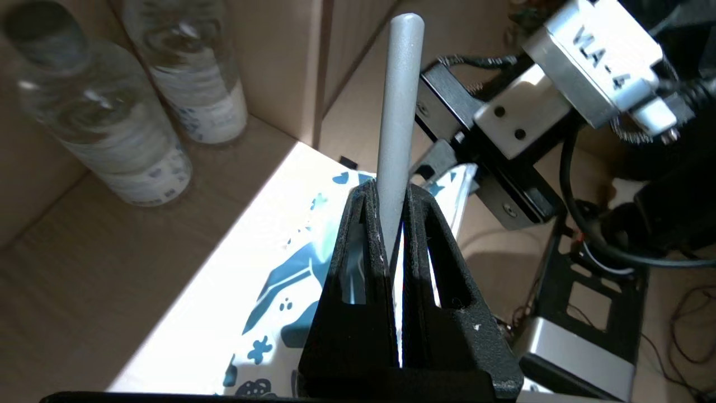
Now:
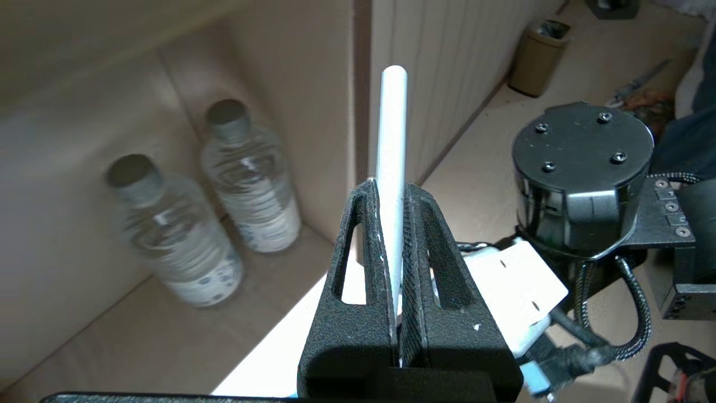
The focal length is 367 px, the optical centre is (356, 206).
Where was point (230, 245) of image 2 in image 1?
[175, 134]
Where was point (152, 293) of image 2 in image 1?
[83, 202]
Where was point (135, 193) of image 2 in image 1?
[52, 54]
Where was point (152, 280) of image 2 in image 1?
[78, 189]
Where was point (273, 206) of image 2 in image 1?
[219, 86]
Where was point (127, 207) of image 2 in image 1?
[42, 74]
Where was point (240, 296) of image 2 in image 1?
[192, 193]
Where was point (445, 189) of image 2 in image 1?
[367, 91]
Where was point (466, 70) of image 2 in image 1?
out of view
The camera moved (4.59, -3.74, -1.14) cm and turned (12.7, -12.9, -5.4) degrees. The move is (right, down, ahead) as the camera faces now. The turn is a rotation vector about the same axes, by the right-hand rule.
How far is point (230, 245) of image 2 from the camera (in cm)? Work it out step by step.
In image 1: (175, 134)
Lens distortion: small
Corrected for the turn = (175, 134) rotated by (-12.7, 12.9, 5.4) degrees = (275, 207)
Shift in x = 275 - 230 = 45 px
Pixels from centre = 275 - 356 = -81 px
Depth = (focal length · move right - pixels from centre · move ahead) / shift = (367 · 4.59 - (-81) · (-1.14)) / 45 = (1684.53 - 92.34) / 45 = 1592.19 / 45 = 35.4 cm
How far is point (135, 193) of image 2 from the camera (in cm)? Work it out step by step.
In image 1: (52, 54)
Lens distortion: small
Corrected for the turn = (52, 54) rotated by (-12.7, 12.9, 5.4) degrees = (193, 137)
Shift in x = 193 - 135 = 58 px
Pixels from centre = 193 - 356 = -163 px
Depth = (focal length · move right - pixels from centre · move ahead) / shift = (367 · 4.59 - (-163) · (-1.14)) / 58 = (1684.53 - 185.82) / 58 = 1498.71 / 58 = 25.8 cm
